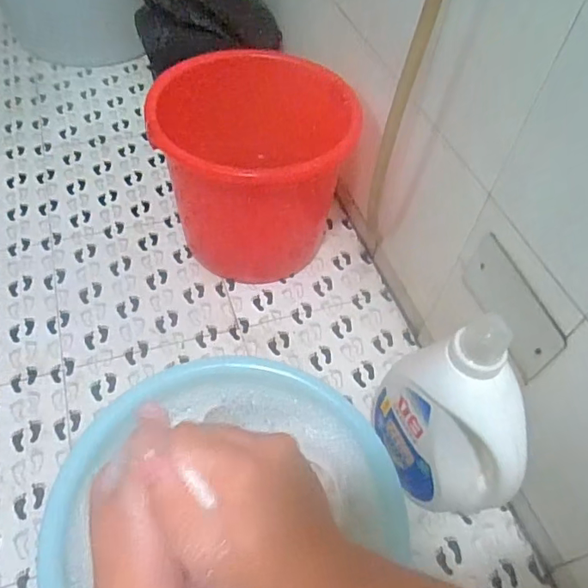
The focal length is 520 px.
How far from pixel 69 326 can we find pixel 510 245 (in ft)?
2.383

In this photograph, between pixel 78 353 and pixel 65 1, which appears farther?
pixel 65 1

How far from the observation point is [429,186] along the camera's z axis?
32.05 inches

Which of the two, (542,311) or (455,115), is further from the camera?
(455,115)

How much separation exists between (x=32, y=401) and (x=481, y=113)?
30.92 inches

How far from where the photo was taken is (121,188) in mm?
1136

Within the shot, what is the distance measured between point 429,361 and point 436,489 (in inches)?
6.92

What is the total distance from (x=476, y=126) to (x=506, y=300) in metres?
0.230

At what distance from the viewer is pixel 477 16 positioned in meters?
0.630

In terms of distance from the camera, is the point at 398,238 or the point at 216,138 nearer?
the point at 216,138

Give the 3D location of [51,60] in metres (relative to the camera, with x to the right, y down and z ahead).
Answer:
(-0.664, -0.638, 1.429)

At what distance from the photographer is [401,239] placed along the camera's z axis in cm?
92.5

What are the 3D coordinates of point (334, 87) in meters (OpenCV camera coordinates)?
(0.069, -0.350, 0.885)

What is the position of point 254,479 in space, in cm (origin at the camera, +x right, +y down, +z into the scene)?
(-2.1, 9.5, 26.8)

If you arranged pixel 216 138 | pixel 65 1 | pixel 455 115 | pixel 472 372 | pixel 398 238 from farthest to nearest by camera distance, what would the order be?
pixel 65 1 → pixel 398 238 → pixel 216 138 → pixel 455 115 → pixel 472 372

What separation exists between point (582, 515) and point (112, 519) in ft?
2.017

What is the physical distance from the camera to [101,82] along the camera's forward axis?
4.466 ft

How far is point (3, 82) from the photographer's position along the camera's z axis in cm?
133.9

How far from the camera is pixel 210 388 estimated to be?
610 mm

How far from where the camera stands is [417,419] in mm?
664

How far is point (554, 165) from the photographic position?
57.3 cm

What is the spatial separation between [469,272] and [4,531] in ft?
2.441

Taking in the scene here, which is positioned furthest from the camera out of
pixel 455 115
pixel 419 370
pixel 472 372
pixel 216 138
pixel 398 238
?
pixel 398 238
